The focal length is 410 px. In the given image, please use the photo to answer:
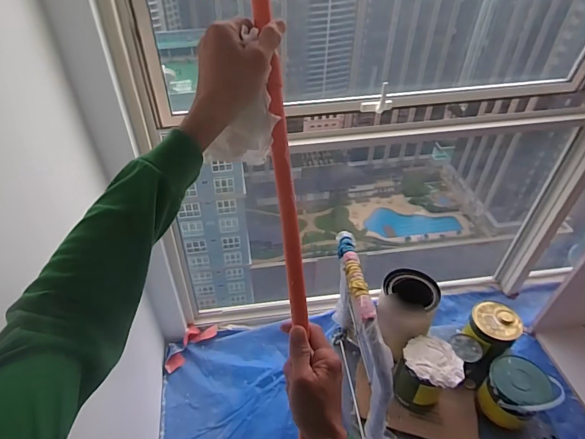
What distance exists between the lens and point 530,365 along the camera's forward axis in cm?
142.9

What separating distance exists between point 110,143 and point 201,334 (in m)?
1.07

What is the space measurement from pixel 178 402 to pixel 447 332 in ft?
3.73

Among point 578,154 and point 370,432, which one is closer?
point 370,432

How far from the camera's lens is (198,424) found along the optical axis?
5.260 feet

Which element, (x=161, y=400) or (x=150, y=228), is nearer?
(x=150, y=228)

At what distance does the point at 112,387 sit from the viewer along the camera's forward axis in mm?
1448

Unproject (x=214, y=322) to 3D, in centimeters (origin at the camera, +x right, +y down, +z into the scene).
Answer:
(-37.7, 49.0, 190.5)

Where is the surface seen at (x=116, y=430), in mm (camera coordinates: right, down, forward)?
(-633, 760, 1412)

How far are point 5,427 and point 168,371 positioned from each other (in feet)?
5.33

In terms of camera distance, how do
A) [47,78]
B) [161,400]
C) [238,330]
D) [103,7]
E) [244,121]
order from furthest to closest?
1. [238,330]
2. [161,400]
3. [103,7]
4. [47,78]
5. [244,121]

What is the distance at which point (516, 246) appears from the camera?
6.447 feet

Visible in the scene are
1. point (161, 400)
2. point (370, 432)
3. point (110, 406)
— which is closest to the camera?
point (370, 432)

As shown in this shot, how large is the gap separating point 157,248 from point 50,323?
1.16 m

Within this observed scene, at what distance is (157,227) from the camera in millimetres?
382

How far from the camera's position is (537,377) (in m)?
1.39

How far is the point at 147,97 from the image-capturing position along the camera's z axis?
1180mm

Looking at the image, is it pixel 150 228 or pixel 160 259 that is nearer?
pixel 150 228

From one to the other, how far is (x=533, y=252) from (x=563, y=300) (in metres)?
0.55

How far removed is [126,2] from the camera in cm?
102.8

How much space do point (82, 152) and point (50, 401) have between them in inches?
34.64

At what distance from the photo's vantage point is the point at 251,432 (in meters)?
1.60

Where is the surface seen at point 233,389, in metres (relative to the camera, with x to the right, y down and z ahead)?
(-0.252, 0.716, 1.694)
